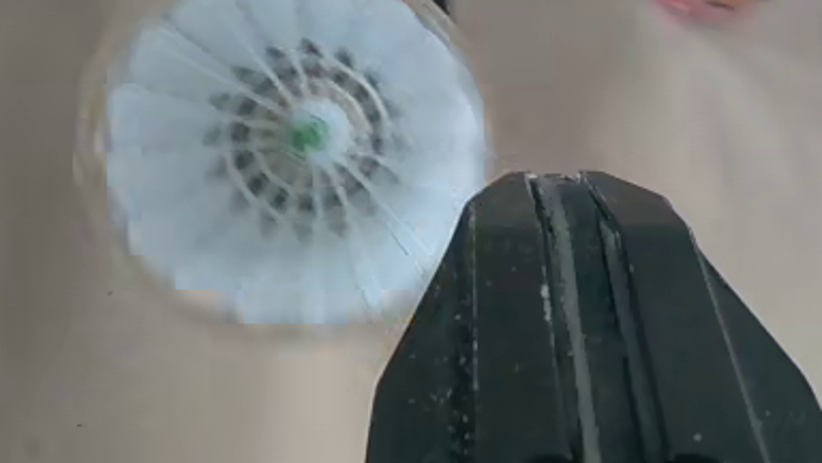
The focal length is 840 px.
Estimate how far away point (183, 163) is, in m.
0.155
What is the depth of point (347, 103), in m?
0.159
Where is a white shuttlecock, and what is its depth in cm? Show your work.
Location: (296, 140)
Edge pixels: (103, 142), (486, 142)
Size in pixels = 486 - 103 = 383 px
Physical size ≈ 6.9 cm
Distance from the camera = focal length × physical size / size in pixels = 840 × 6.9 / 383 = 15.1 cm
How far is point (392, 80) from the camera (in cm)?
15.7
